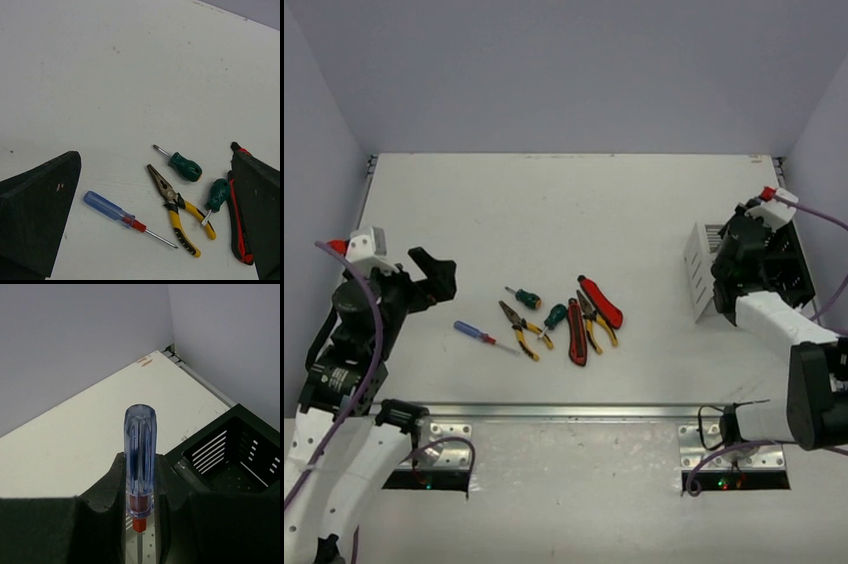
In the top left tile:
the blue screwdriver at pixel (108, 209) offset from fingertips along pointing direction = 6 centimetres
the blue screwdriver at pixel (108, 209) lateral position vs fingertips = left: 8 centimetres
